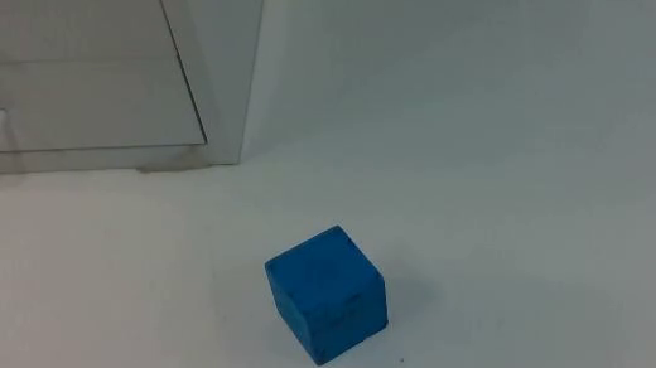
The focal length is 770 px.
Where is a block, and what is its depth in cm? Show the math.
Position in the image: (327, 293)
Edge pixels: (300, 243), (359, 341)
Size in the image = √((359 − 300)² + (341 − 243)²) = 114 px
Real size ≈ 6.7 cm
Distance from the camera = focal length × real size / size in the image = 770 × 6.7 / 114 = 45.3 cm
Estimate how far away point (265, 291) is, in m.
0.480
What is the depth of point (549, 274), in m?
0.479
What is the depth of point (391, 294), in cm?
47.4
